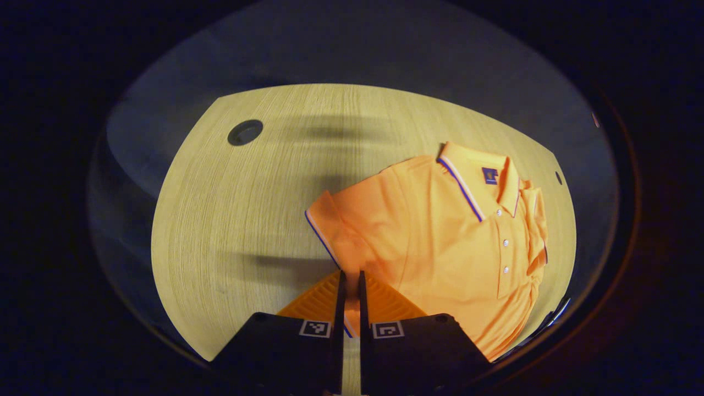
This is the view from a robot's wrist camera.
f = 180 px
* **closest to lens, the surface at [472, 213] or the surface at [390, 301]:** surface at [390, 301]
* **camera-to-surface at [269, 230] distance (centimetres):** 16.2
* **the surface at [233, 196] depth value (centimetres):** 16.9
